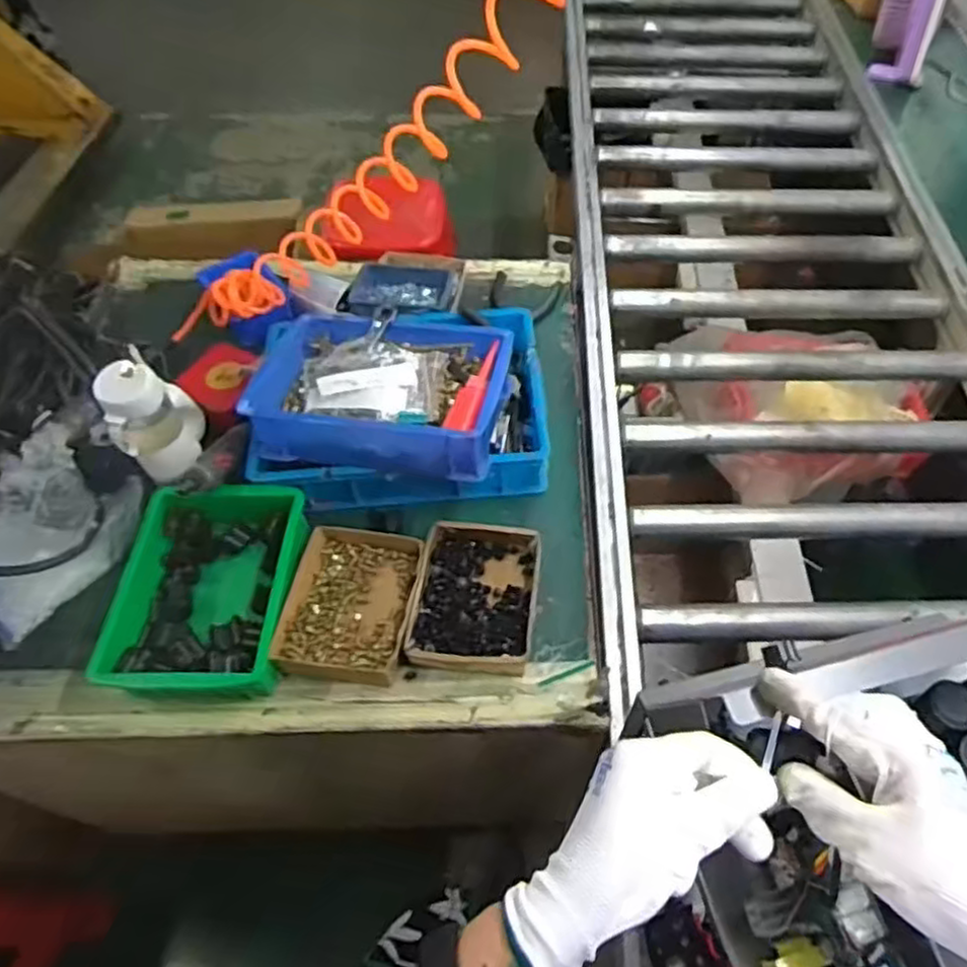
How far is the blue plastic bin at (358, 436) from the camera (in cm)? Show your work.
Edge pixels: (249, 382), (502, 406)
Actual size ≈ 32.3 cm
Apparent size = √((502 - 249)² + (406 - 382)²) = 254 px
Focal length ≈ 720 px
Depth = focal length · actual size / apparent size = 720 · 32.3 / 254 = 91.6 cm
